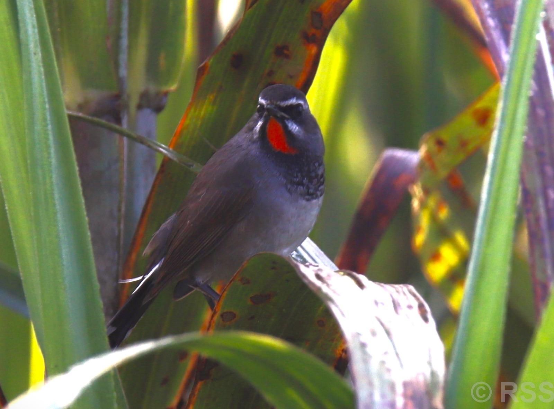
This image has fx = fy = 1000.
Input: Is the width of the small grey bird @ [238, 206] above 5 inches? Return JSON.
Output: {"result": false}
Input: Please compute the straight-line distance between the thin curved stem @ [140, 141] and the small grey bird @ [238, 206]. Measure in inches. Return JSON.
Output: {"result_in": 4.1}
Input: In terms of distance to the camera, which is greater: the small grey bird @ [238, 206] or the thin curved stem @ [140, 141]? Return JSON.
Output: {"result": "small grey bird"}
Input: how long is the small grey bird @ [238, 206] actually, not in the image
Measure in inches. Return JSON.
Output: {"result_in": 5.5}
